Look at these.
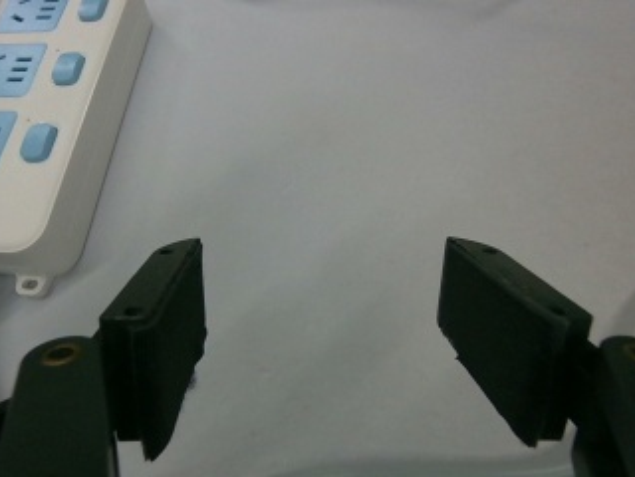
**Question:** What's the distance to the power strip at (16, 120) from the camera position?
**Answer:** Measured from the camera, the power strip at (16, 120) is 18 cm away.

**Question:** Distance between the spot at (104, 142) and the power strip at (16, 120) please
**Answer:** The straight-line distance between the spot at (104, 142) and the power strip at (16, 120) is 4 cm.

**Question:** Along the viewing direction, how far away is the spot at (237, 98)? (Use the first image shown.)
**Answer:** From the lens, the spot at (237, 98) is about 22 cm away.

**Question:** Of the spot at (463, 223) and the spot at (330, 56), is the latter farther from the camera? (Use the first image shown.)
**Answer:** yes

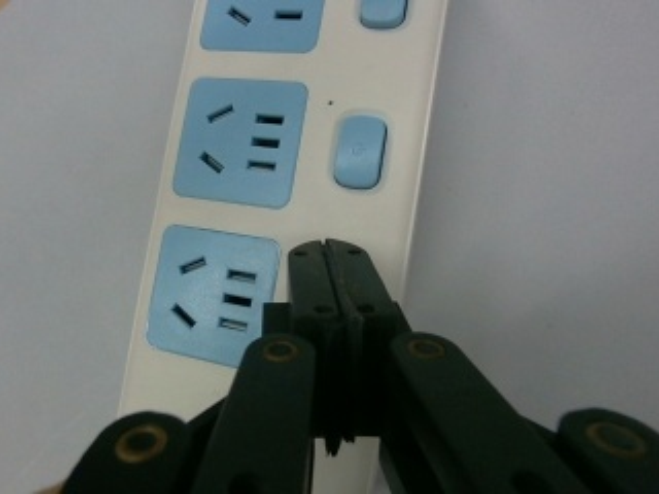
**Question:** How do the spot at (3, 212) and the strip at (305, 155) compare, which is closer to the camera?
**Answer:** Depth-wise, of the spot at (3, 212) and the strip at (305, 155), the nearer is the strip at (305, 155).

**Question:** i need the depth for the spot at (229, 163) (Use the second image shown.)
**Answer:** Along the camera's viewing axis, the spot at (229, 163) is 12 cm out.

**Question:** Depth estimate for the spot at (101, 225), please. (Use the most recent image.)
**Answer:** The depth at the spot at (101, 225) is 16 cm.

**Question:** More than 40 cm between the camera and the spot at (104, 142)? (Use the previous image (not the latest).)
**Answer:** no

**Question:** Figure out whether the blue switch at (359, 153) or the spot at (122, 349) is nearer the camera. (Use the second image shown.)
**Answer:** Of the spot at (122, 349) and the blue switch at (359, 153), the lower depth value goes to the blue switch at (359, 153).

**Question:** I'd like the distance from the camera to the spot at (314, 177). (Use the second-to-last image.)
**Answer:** Looking through the camera, the spot at (314, 177) is about 20 cm away.

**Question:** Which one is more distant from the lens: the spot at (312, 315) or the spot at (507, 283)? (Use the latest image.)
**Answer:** Looking at the spot at (312, 315) and the spot at (507, 283), the one further back is the spot at (507, 283).

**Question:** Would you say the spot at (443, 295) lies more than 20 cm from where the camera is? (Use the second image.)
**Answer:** no

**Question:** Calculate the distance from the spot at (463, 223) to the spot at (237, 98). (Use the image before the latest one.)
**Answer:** The distance from the spot at (463, 223) to the spot at (237, 98) is 13 cm.

